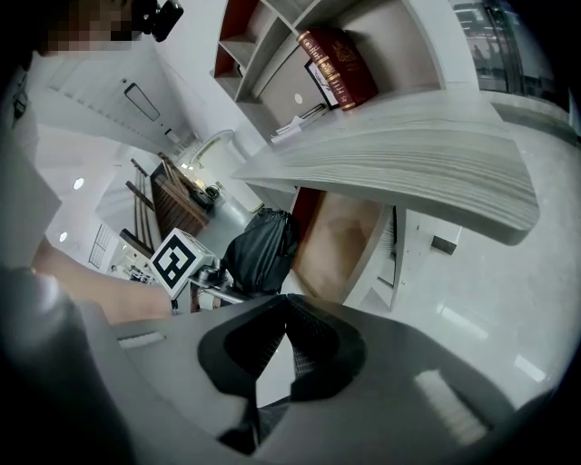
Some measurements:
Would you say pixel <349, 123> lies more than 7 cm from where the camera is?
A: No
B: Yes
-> B
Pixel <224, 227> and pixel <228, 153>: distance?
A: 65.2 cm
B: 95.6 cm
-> B
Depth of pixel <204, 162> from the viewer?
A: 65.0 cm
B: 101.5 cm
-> B
